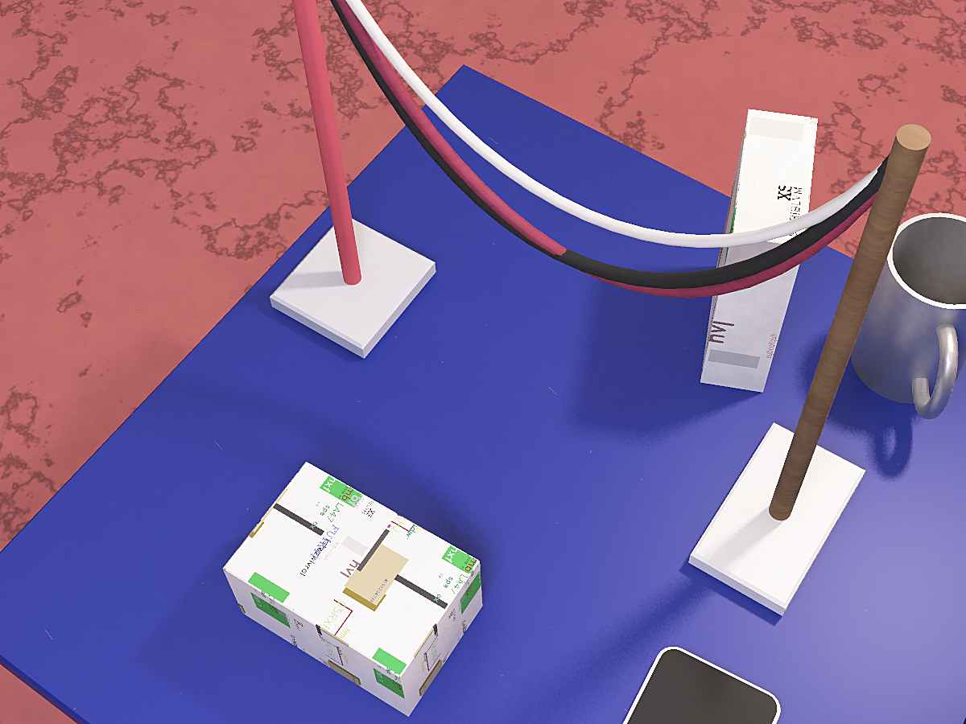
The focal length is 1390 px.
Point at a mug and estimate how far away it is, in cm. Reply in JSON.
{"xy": [915, 322], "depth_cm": 80.8}
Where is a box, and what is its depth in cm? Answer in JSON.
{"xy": [755, 206], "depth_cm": 76.8}
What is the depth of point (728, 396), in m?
0.883
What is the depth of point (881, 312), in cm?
83.1
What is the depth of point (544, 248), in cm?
75.1
